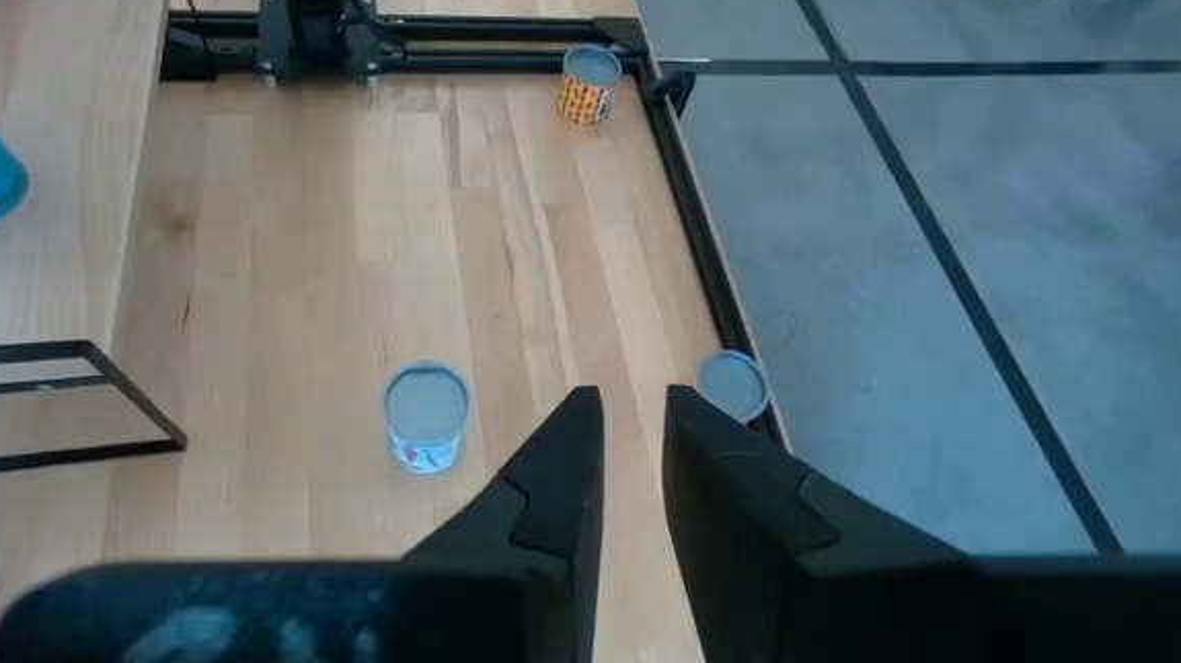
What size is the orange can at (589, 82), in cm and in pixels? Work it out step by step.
True size ≈ 8.3 cm
Endpoints: (584, 121), (595, 46)
Size in the image = √((595 − 584)² + (121 − 46)²) = 76 px
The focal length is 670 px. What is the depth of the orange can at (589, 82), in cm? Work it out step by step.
Depth = focal length × true size ÷ size in the image = 670 × 8.3 ÷ 76 = 73.2 cm
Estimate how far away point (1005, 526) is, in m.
1.553
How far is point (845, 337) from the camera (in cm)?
174.0
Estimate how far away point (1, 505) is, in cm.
47.9
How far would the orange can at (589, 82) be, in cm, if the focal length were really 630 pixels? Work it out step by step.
Depth = focal length × true size ÷ size in the image = 630 × 8.3 ÷ 76 = 68.8 cm
